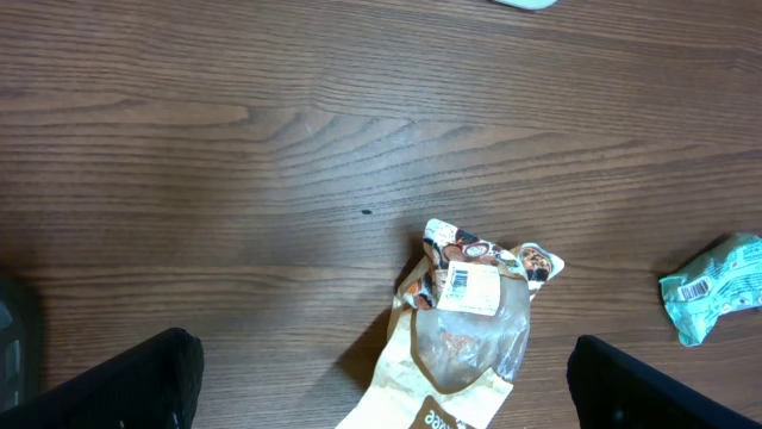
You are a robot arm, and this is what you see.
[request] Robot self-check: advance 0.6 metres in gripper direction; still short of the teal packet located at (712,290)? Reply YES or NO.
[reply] NO
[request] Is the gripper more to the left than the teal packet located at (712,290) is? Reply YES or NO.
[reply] YES
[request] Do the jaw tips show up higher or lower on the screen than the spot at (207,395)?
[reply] higher
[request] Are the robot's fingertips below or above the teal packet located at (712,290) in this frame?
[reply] below
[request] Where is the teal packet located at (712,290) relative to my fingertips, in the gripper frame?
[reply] right: 0.324 metres, down: 0.158 metres, forward: 0.235 metres
